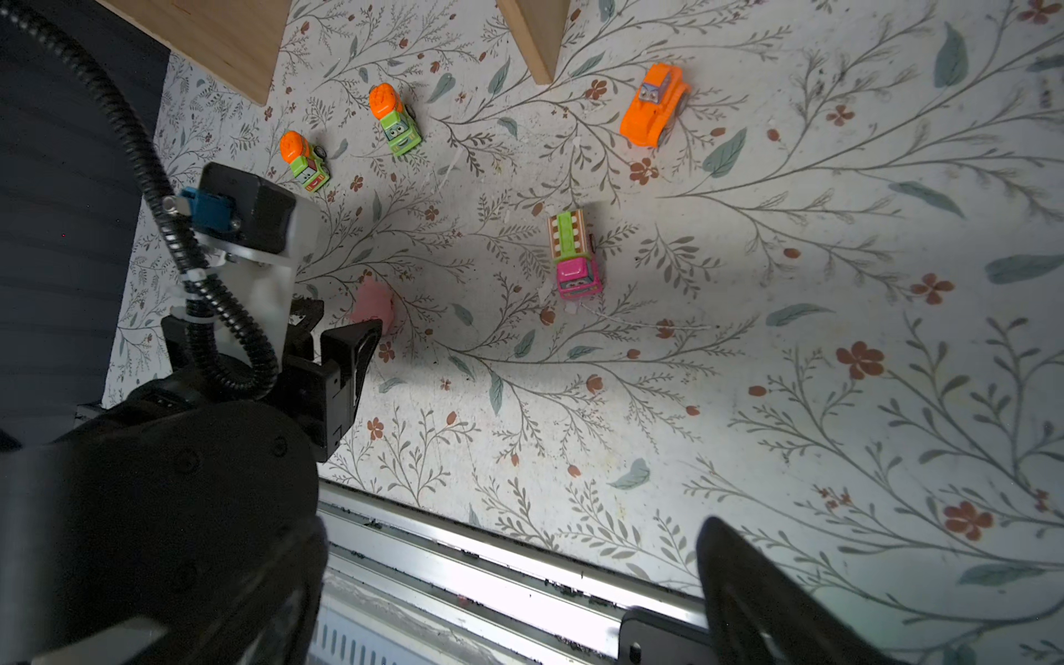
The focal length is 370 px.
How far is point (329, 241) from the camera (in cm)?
38.6
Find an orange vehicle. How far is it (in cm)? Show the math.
Pixel: (663, 88)
Endpoints: (636, 94), (673, 115)
Size in pixels = sqrt((673 - 636)**2 + (115 - 94)**2) = 43 px
Physical size ~ 2.7 cm
Distance from the camera = focal length * physical size / size in pixels = 370 * 2.7 / 43 = 23.2 cm
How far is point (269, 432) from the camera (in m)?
0.127
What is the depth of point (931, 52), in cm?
20.4
